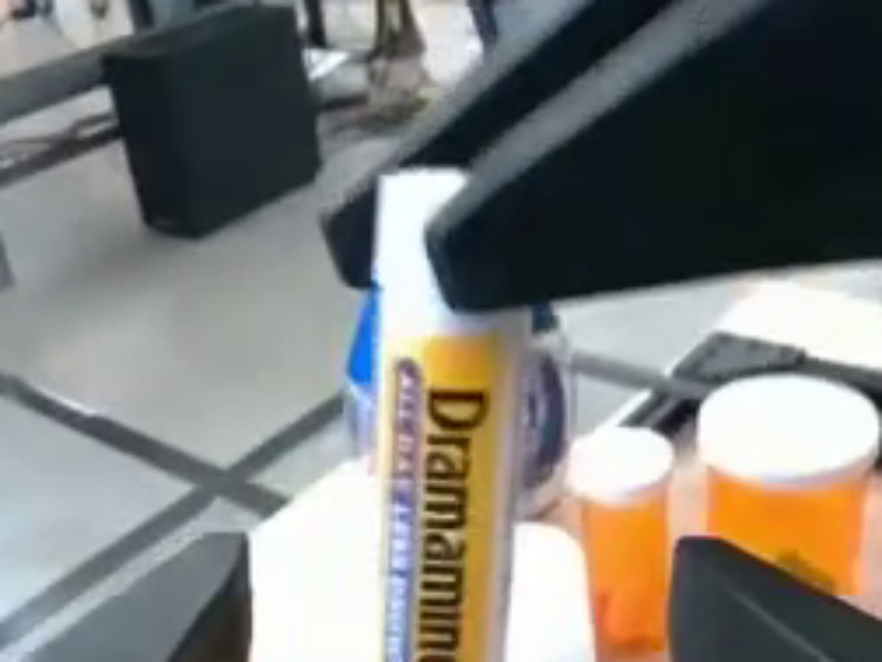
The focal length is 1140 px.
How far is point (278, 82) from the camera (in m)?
3.629
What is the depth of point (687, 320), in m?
2.691
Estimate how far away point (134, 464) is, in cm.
244.3
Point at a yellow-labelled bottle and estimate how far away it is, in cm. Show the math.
Location: (453, 355)
Endpoints: (376, 464), (516, 464)
Span in pixels = 516 - 376 = 140 px
Real span: about 1.9 cm
Distance from the camera = focal length * real span / span in pixels = 1140 * 1.9 / 140 = 15.5 cm
